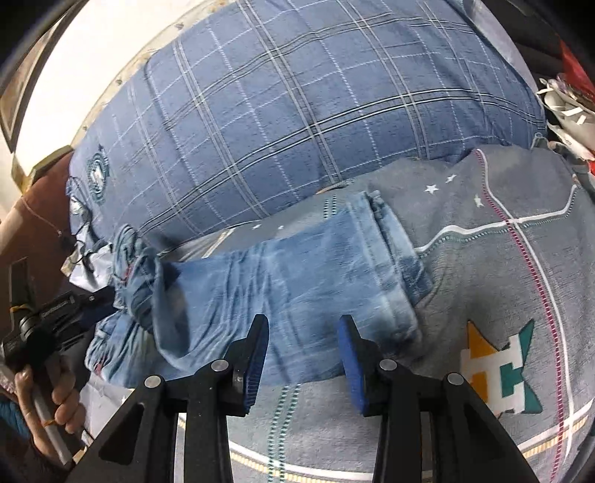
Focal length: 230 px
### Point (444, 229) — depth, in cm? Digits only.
19.3

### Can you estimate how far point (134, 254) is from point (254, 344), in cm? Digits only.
39.9

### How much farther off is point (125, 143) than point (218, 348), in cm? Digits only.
14.8

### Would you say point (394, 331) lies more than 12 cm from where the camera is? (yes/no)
yes

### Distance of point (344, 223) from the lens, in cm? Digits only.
23.0

